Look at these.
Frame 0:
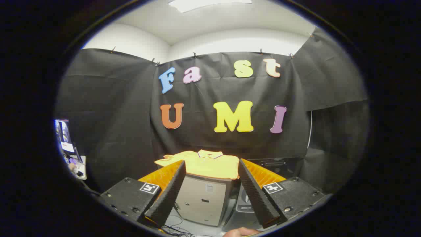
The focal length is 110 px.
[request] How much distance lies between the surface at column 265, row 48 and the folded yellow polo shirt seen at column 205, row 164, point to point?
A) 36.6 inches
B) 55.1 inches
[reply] B
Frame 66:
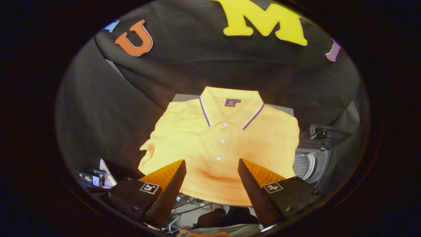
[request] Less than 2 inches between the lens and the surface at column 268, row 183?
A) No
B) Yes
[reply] A
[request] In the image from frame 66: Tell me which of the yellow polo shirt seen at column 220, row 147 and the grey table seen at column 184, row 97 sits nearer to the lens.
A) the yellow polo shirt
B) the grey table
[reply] A
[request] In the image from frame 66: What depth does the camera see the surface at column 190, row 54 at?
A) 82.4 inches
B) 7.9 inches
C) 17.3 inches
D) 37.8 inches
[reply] C
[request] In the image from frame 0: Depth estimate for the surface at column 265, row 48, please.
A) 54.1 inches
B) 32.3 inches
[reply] B
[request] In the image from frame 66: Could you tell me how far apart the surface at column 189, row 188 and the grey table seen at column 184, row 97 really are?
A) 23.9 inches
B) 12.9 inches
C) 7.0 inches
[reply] B
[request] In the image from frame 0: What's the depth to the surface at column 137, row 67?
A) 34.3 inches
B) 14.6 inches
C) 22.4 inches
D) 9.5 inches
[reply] A
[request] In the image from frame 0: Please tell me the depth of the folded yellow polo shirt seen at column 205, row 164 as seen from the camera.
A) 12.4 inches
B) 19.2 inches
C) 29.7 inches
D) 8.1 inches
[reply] B
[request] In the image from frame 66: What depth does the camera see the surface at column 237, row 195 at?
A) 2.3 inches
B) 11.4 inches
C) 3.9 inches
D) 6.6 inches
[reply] D
